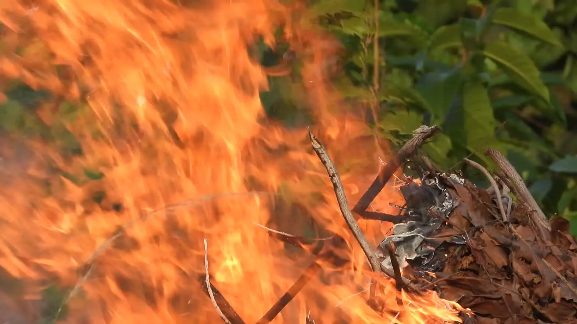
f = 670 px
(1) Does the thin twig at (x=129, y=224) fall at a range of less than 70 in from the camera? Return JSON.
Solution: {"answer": true}
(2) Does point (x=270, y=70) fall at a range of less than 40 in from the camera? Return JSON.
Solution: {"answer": false}
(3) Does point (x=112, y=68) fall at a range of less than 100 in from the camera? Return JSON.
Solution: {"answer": true}
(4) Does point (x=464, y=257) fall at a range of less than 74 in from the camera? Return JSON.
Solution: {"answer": true}
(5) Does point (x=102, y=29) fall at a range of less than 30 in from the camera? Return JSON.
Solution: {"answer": false}
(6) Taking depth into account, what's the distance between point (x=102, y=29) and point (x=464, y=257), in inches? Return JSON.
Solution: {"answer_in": 29.5}
